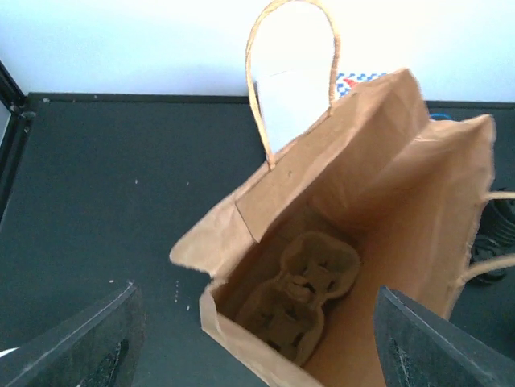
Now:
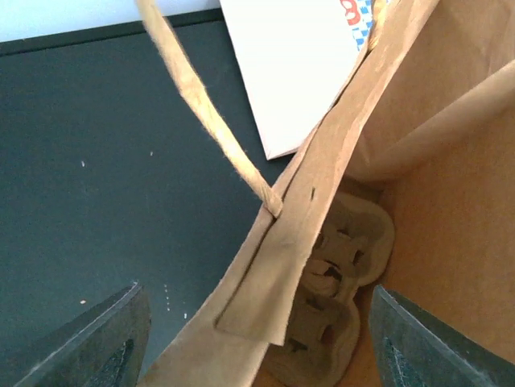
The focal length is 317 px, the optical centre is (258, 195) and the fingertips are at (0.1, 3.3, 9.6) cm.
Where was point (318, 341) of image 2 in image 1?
[290, 343]
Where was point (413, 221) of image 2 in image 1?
[375, 262]
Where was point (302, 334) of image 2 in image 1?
[279, 338]
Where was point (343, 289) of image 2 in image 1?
[315, 299]
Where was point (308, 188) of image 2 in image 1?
[287, 168]
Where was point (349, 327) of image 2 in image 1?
[315, 327]
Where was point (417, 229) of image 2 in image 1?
[377, 268]
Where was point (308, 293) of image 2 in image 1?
[288, 301]
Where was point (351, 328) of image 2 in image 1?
[316, 328]
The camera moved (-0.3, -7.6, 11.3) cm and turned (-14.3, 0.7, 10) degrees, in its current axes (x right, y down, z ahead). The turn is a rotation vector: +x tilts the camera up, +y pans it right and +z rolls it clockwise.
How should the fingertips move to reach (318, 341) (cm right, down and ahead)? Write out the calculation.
Same point in image 1: (290, 343)
Lens distortion: small
Corrected for the turn = (290, 343) rotated by (14.3, -0.7, -10) degrees = (301, 249)
Disparity in y = 249 − 341 = -92 px
Pixels from centre = 249 − 195 = 54 px
Depth = (focal length × move down − pixels from centre × move ahead) / disparity = (317 × (-7.6) − 54 × 11.3) / (-92) = (-2409.2 − 610.2) / (-92) = -3019.4 / (-92) = 32.8 cm
Right of the camera = (x − centre x) × depth / focal length = (318 − 258) × 32.8 / 317 = 6.2 cm
Down from the camera = (y − centre y) × depth / focal length = (341 − 195) × 32.8 / 317 = 15.1 cm
Offset = (right, down, depth) − fingertips = (6.2, 15.1, 32.8) − (0.1, 3.3, 9.6) = (6.1, 11.8, 23.2) cm
Would the fingertips close on that exact spot? no
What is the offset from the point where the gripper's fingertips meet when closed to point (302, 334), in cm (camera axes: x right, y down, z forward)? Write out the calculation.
Same point in image 1: (279, 338)
Lens distortion: small
Corrected for the turn = (279, 338) rotated by (14.3, -0.7, -10) degrees = (290, 246)
Disparity in y = 246 − 334 = -88 px
Pixels from centre = 246 − 195 = 51 px
Depth = (focal length × move down − pixels from centre × move ahead) / disparity = (317 × (-7.6) − 51 × 11.3) / (-88) = (-2409.2 − 576.3) / (-88) = -2985.5 / (-88) = 33.9 cm
Right of the camera = (x − centre x) × depth / focal length = (302 − 258) × 33.9 / 317 = 4.7 cm
Down from the camera = (y − centre y) × depth / focal length = (334 − 195) × 33.9 / 317 = 14.9 cm
Offset = (right, down, depth) − fingertips = (4.7, 14.9, 33.9) − (0.1, 3.3, 9.6) = (4.6, 11.6, 24.3) cm
Would the fingertips close on that exact spot? no
